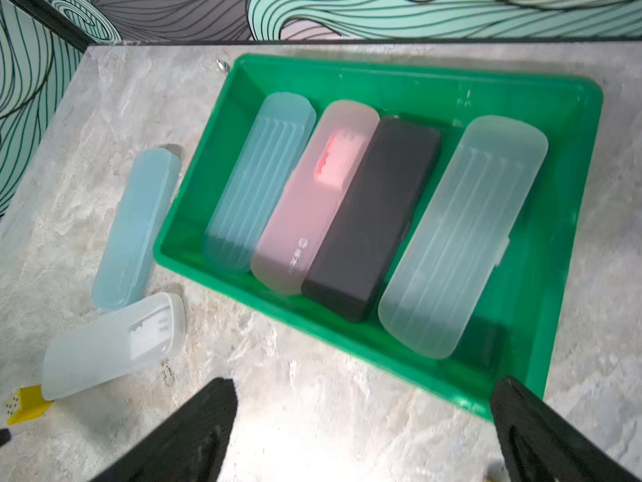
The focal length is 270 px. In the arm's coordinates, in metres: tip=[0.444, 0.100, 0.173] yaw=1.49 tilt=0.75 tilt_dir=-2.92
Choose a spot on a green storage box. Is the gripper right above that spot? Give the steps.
Green storage box: pixel (567, 217)
Where the gripper would land: (404, 344)
Offset right in the image ≈ 0.121 m
Offset up in the image ≈ 0.086 m
Image right, in the arm's axes = (cos(yaw), sin(yaw)) = (cos(1.49), sin(1.49)) = (0.081, 0.997)
Image up, in the arm's axes = (-sin(yaw), cos(yaw)) = (-0.997, 0.081)
Move = offset right × image right + offset up × image up = 0.121 × (0.081, 0.997) + 0.086 × (-0.997, 0.081) = (-0.076, 0.128) m
Goal = tip + move = (0.444, 0.100) + (-0.076, 0.128) = (0.368, 0.228) m
Length of the move = √((-0.076)² + 0.128²) = 0.149 m
Lined up (within 0.02 m)? 0.149 ≥ 0.02, so no
